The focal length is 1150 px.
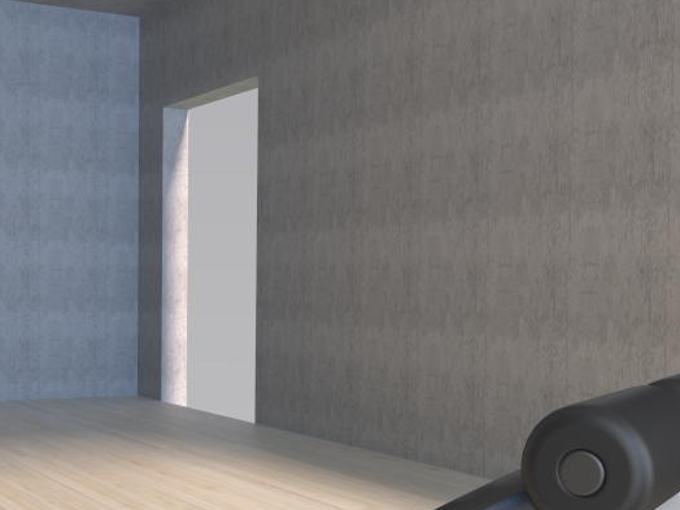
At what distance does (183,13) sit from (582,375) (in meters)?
4.40

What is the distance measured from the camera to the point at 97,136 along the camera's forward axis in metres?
8.28

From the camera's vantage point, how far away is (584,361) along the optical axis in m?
4.46

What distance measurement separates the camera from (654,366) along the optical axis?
416 cm

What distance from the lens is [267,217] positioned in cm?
671

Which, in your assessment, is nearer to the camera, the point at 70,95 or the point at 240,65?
the point at 240,65

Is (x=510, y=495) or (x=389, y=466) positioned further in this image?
(x=389, y=466)

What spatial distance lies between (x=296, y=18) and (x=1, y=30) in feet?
8.42

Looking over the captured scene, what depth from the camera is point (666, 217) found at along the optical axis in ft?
13.6

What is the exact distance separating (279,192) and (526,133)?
2.11 meters

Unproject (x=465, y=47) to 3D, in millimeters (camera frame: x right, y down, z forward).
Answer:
(547, -907, 5162)

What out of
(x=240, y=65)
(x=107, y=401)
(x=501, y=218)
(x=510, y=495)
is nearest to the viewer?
(x=510, y=495)

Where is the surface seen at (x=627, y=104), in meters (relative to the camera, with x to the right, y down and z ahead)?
(1.05, -0.55, 4.32)

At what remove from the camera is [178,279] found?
319 inches

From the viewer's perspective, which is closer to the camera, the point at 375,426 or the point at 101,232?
the point at 375,426

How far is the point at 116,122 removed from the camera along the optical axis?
8360 mm

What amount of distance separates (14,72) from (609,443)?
25.6 feet

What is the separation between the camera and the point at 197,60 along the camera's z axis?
7585mm

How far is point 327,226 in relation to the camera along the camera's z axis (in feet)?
20.1

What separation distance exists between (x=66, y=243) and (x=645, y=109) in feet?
16.3

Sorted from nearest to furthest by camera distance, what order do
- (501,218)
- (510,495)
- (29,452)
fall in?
(510,495), (501,218), (29,452)

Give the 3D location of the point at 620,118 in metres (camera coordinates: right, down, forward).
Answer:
(1.04, -0.50, 4.35)

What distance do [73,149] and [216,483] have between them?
162 inches
